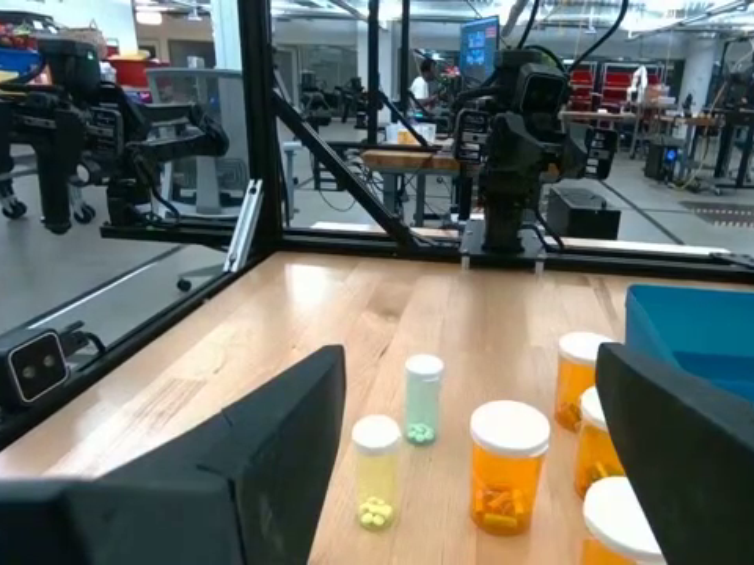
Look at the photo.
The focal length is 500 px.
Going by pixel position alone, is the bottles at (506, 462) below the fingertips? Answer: Yes
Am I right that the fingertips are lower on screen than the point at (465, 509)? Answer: No
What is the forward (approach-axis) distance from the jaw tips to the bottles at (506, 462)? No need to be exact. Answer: Around 122 millimetres
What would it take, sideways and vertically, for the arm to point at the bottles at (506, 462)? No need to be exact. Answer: Right by 27 millimetres, then down by 128 millimetres
